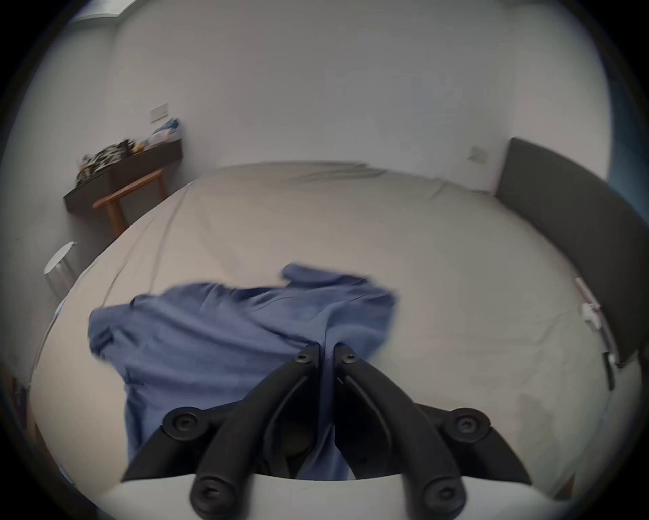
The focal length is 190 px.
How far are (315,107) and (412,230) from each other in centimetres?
87.5

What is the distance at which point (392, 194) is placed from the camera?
69.6 cm

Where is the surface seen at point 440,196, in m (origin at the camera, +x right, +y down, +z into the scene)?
(0.545, -0.304, 0.773)

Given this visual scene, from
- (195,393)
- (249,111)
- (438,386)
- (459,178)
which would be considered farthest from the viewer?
(459,178)

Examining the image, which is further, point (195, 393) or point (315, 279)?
point (315, 279)

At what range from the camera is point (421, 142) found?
91.9cm

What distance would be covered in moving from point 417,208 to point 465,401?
60.3cm

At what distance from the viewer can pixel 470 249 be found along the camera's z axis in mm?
437

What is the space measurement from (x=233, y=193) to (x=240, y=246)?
371 mm

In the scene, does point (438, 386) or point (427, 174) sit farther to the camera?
point (427, 174)

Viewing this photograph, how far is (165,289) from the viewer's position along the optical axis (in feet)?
0.89

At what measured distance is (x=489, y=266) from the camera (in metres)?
0.38

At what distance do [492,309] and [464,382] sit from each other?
0.18 metres

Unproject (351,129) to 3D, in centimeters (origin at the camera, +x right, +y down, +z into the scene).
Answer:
(14.9, -73.1, 90.7)

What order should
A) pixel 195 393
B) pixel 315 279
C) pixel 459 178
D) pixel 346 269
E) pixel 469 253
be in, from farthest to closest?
pixel 459 178 > pixel 469 253 > pixel 346 269 > pixel 315 279 > pixel 195 393

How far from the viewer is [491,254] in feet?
1.40

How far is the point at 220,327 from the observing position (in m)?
0.20

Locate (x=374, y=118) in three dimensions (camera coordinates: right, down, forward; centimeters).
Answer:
(27.2, -79.0, 85.7)

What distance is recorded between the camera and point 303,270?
30.7 cm

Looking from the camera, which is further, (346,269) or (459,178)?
(459,178)

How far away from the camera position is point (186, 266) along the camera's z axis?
32.4cm

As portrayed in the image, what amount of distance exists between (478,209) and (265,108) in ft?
4.07

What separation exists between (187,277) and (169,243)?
0.17 meters
